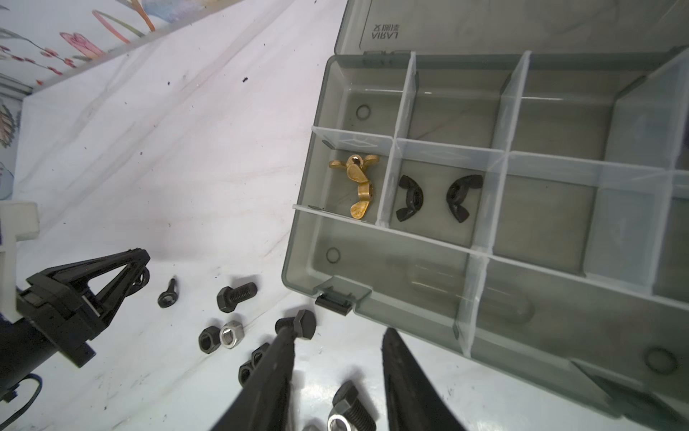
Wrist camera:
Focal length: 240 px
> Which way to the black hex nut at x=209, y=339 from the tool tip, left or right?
left
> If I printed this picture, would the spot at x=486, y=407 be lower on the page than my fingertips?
yes
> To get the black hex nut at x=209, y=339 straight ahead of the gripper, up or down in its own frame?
down
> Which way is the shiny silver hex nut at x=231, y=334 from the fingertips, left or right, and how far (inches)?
left: 4.9
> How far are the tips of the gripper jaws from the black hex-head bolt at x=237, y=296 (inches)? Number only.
8.3
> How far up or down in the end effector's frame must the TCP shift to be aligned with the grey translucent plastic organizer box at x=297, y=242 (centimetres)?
down: 3.8
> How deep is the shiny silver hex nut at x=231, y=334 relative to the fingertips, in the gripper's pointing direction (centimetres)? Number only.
12.7
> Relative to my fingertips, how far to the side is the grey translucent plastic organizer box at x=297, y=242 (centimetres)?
left: 3.8
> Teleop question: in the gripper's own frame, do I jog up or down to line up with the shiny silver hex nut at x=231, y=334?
down
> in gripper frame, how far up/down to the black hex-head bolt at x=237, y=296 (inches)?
down: 4.5
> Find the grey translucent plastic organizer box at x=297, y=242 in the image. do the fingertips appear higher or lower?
lower
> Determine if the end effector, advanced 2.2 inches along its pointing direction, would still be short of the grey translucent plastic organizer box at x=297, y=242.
yes
